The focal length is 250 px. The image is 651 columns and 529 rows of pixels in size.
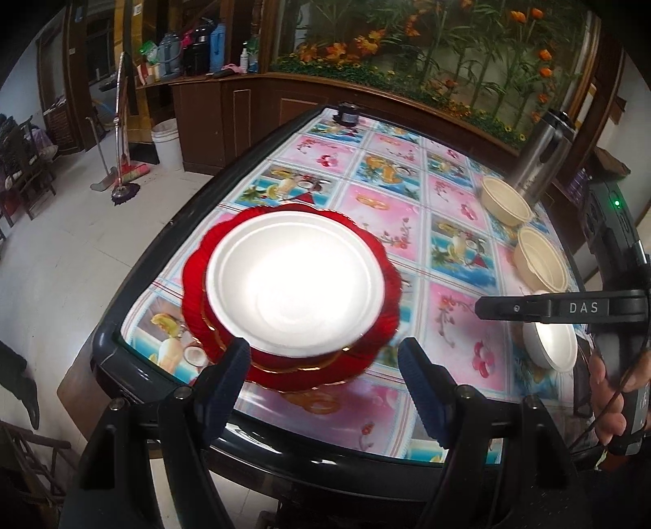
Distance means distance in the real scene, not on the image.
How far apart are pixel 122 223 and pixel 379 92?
174.0 cm

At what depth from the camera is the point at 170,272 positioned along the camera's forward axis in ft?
0.833

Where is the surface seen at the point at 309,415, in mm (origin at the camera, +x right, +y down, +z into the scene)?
(-14, 122, 193)

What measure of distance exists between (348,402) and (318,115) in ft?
2.269

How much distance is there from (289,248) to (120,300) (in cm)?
21.3

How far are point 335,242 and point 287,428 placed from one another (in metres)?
0.183

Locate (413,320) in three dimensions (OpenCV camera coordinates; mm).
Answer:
(100, 52, 268)

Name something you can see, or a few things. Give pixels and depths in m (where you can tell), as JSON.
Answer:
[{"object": "red plates", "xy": [195, 260], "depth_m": 0.219}, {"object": "white plate", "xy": [294, 282], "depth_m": 0.267}, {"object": "mop", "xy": [118, 134]}]

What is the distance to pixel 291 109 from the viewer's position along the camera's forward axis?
124.7 centimetres

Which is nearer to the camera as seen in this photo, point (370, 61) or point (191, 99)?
point (370, 61)

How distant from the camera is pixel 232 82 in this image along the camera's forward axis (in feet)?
3.451

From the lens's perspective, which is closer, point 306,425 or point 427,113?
point 306,425

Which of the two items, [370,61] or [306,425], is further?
[370,61]

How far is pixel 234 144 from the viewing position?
1411 mm

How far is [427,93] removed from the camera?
102.4 cm

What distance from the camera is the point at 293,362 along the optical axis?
0.189 m

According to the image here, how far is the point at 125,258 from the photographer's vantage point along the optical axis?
1075 millimetres

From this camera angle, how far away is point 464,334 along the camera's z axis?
0.871 feet
